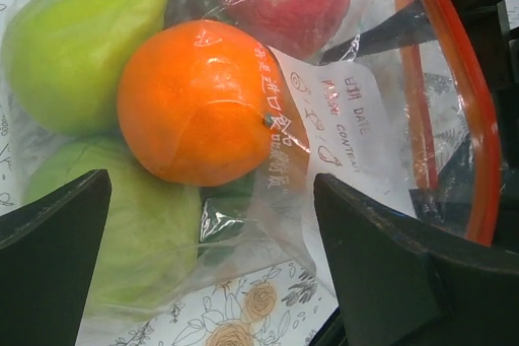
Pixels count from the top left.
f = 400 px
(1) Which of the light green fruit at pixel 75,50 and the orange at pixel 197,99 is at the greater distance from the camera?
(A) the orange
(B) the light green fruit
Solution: (B)
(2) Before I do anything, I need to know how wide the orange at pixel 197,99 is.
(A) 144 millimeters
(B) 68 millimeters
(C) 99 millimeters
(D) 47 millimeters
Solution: (B)
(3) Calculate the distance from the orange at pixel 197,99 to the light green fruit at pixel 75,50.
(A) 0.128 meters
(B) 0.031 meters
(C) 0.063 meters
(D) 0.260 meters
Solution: (C)
